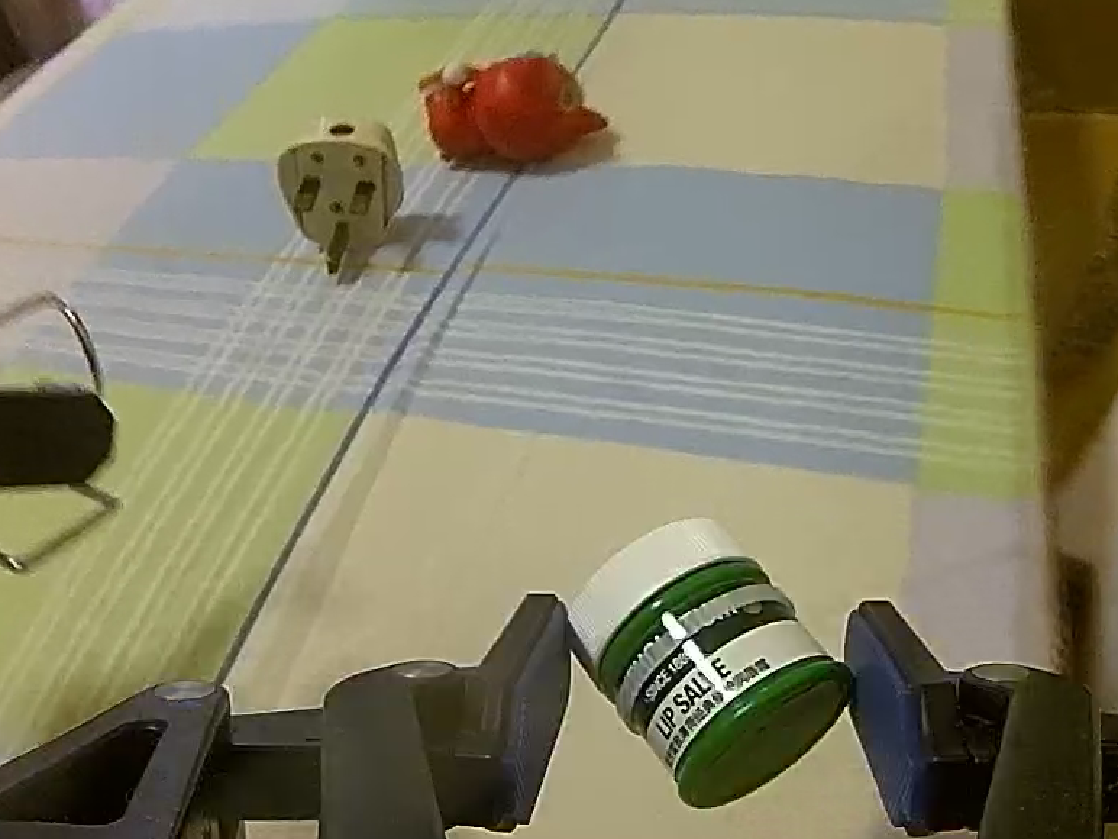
Of the small green lip-salve jar and the cream plug adapter, the smaller one in real life is the small green lip-salve jar.
Carrying the red toy to the small green lip-salve jar means a horizontal move to the right in the frame.
Left/right direction to push the small green lip-salve jar to the cream plug adapter: left.
In terms of distance from the viewer, the small green lip-salve jar is, compared with the cream plug adapter, closer.
the red toy is the destination; in depth from the camera, the small green lip-salve jar goes farther
